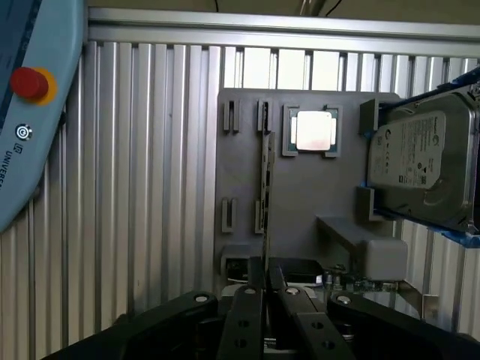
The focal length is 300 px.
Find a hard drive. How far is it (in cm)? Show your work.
Position in the image: (424, 145)
Edge pixels: (422, 221), (424, 97)
Apparent size = sqrt((424 - 422)^2 + (221 - 97)^2) = 124 px
Physical size ≈ 10.2 cm
Distance from the camera = focal length * physical size / apparent size = 300 * 10.2 / 124 = 24.7 cm
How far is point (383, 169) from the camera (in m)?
0.300
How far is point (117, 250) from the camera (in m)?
0.351
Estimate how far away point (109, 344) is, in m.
0.076
